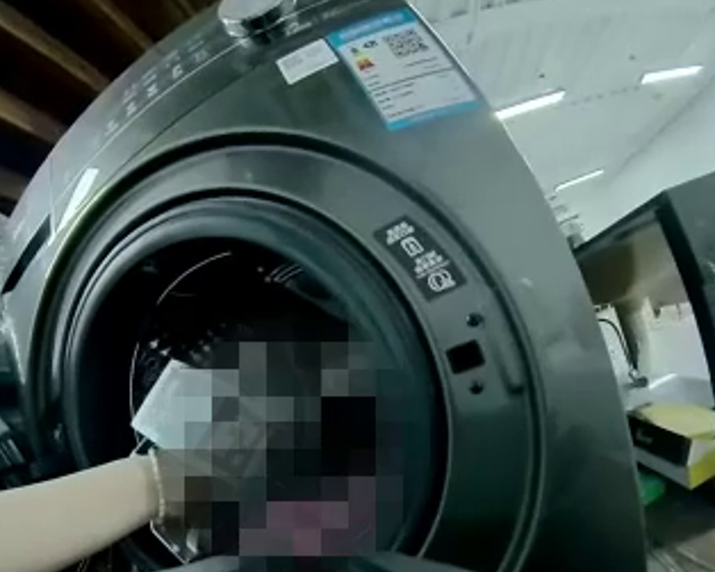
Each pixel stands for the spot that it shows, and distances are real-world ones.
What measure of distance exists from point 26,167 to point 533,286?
5.740ft

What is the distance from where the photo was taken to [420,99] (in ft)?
0.715

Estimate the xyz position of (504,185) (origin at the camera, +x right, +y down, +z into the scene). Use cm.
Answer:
(8.6, -6.1, 20.3)

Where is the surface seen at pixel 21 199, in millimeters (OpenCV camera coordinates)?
(-418, -141, 335)

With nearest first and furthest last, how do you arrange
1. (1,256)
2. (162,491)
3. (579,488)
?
(579,488)
(162,491)
(1,256)

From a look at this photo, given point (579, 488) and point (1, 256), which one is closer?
point (579, 488)

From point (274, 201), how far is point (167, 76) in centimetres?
17.1

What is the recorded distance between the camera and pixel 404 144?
0.214 m

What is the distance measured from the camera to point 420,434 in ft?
0.647

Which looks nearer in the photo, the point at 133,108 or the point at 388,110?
the point at 388,110

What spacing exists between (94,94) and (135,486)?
5.375ft

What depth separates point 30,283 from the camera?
11.66 inches

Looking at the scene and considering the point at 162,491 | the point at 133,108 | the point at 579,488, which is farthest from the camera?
the point at 133,108

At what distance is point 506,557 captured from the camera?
165mm

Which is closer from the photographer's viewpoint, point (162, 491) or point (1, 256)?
point (162, 491)

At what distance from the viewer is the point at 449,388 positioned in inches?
7.81

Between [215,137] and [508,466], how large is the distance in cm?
30.0

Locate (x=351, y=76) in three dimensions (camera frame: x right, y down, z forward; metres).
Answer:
(-0.001, -0.141, 0.227)

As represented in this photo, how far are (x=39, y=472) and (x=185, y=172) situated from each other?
1.118 ft

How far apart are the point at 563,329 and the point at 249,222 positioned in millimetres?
214

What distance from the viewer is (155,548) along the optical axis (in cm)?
23.5

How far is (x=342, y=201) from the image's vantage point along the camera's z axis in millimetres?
228

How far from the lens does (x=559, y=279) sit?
0.192m
